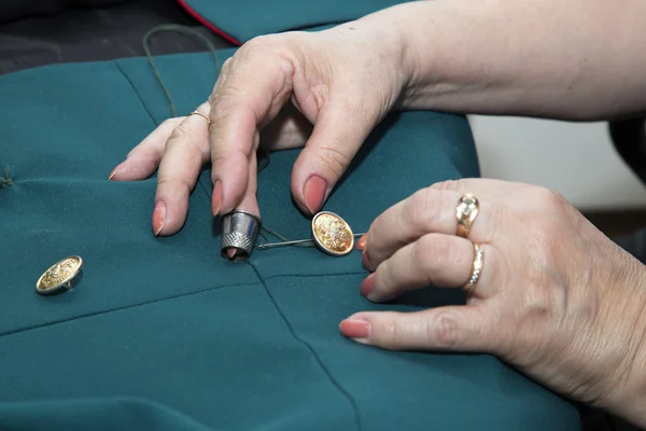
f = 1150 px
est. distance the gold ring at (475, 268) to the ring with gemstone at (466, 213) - 1 inch.
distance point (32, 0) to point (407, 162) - 11 inches.
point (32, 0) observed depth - 29 inches.
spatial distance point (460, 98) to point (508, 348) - 9 inches.
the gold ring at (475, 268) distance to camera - 20 inches.
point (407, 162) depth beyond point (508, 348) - 4 inches.
